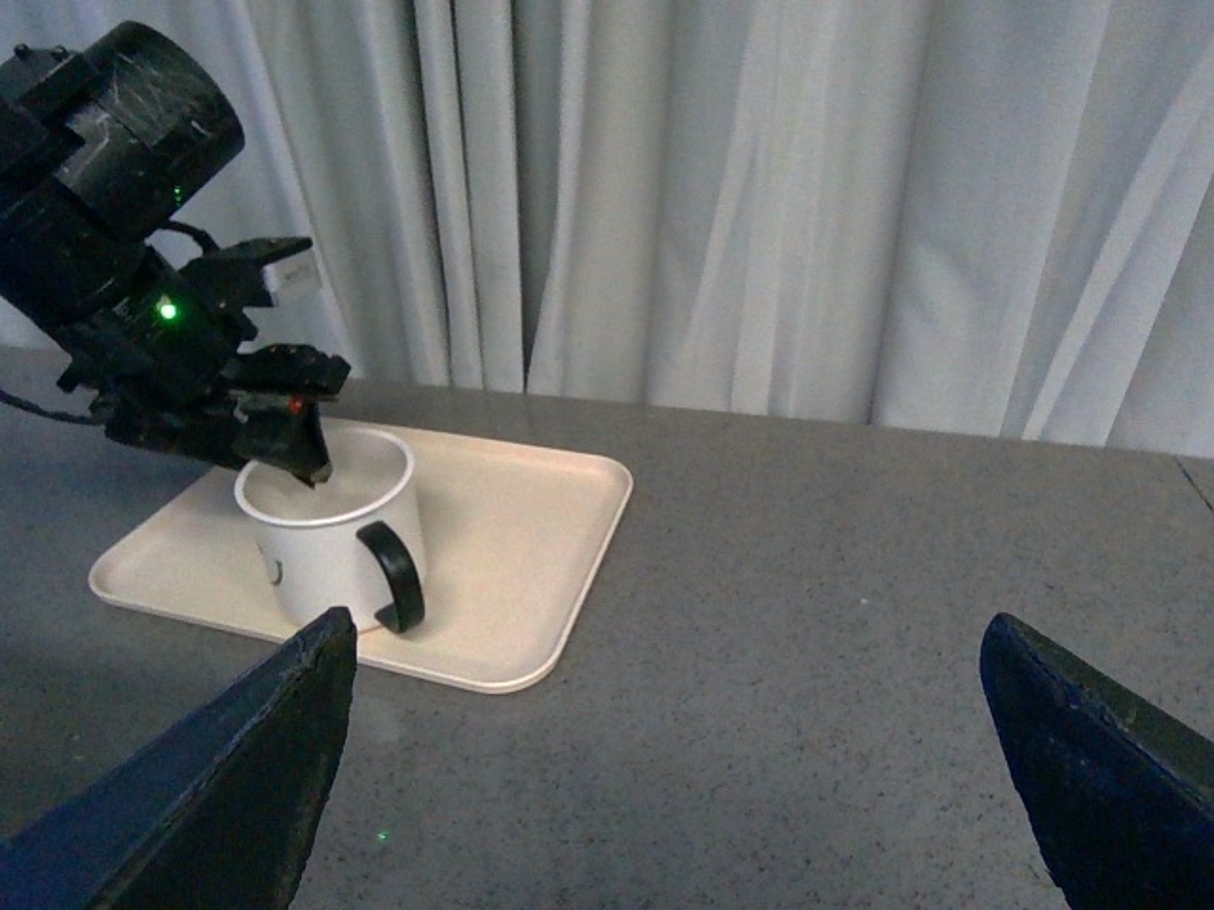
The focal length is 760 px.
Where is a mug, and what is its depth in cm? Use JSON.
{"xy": [338, 541], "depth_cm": 37.7}
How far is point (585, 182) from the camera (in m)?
0.556
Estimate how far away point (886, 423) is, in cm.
61.0
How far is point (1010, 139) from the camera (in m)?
0.457
